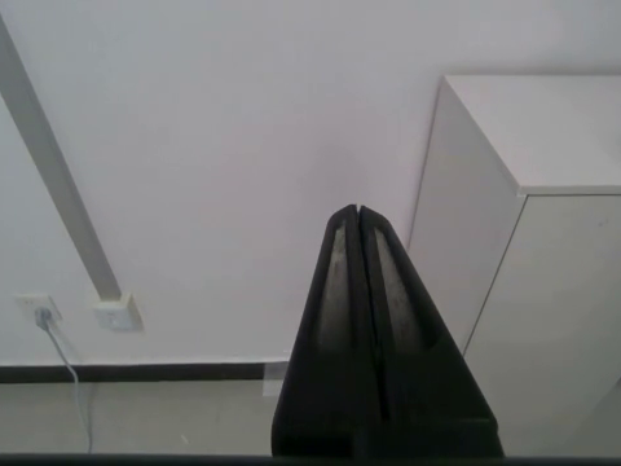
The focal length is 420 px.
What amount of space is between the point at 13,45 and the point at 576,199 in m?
0.63

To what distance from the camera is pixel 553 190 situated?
0.34m

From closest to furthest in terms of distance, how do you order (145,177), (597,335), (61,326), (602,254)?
(602,254) → (597,335) → (145,177) → (61,326)

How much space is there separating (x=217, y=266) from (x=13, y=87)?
38.9cm

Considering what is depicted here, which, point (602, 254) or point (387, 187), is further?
point (387, 187)

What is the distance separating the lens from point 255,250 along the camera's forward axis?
74.3 cm

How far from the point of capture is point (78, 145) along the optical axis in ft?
1.99

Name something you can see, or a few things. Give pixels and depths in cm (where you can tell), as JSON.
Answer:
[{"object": "dark skirting", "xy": [105, 376], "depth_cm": 97.6}, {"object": "grey trunking strip", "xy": [30, 143], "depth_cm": 58.2}, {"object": "white cabinet", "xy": [584, 143], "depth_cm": 38.6}, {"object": "pale wall", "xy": [234, 117], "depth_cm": 58.4}, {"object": "cable", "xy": [70, 369]}, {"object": "socket", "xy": [36, 307], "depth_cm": 82.8}]

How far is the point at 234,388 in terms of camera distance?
3.214 feet

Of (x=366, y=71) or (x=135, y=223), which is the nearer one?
(x=366, y=71)

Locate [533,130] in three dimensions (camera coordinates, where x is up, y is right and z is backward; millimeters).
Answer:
(101, 219, -409)

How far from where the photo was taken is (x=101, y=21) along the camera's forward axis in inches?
19.90

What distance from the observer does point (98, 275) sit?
75.4cm

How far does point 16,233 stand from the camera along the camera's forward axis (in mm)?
710

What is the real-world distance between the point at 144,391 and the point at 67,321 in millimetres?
243

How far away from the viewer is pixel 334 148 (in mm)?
617

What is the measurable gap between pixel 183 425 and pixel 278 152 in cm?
66.0

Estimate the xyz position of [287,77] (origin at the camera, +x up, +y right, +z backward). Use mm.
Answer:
(200, -29, -550)
